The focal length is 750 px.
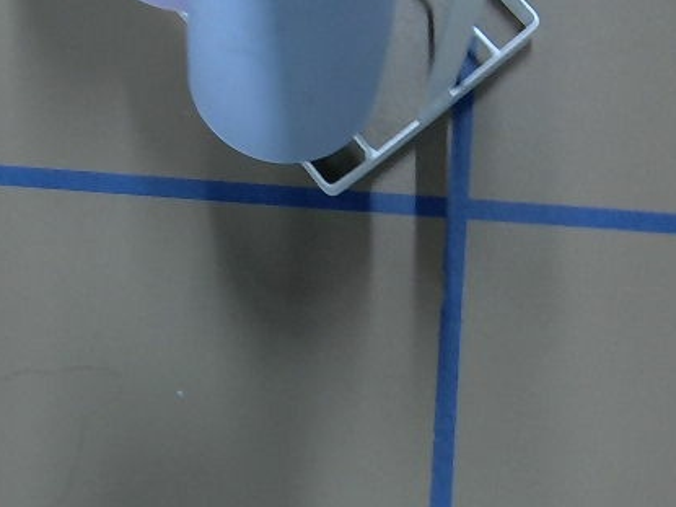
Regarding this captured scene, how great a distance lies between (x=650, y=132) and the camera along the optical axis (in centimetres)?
37.6

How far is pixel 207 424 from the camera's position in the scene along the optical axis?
0.350 m

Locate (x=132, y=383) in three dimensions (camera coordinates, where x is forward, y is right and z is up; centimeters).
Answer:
(35.4, -9.8, -6.2)

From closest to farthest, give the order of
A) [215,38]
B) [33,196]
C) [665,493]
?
[215,38]
[665,493]
[33,196]

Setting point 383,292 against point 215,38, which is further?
point 383,292

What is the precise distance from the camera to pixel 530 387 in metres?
0.354

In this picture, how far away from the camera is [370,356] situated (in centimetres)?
35.6

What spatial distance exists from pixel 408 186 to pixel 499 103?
62 millimetres

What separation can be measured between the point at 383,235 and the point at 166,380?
0.125 metres

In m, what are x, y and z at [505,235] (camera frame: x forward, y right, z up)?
(0.367, 0.081, 0.009)

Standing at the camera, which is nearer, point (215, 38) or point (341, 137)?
point (215, 38)

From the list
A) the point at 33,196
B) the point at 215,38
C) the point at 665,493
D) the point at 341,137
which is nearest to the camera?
the point at 215,38

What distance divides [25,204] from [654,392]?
1.036 feet

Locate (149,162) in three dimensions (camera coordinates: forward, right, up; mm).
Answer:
(372, -93, 45)

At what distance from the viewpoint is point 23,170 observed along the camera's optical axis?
1.220 feet

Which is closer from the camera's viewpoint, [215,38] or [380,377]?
[215,38]

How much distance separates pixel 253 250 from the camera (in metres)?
0.365

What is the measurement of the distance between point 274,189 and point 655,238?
0.186m

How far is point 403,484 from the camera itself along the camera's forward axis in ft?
1.134

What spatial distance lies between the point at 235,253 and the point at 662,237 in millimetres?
207

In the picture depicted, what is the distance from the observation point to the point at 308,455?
34.8 centimetres

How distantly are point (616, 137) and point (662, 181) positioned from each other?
0.031m

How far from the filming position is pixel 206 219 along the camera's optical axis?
36.8 centimetres
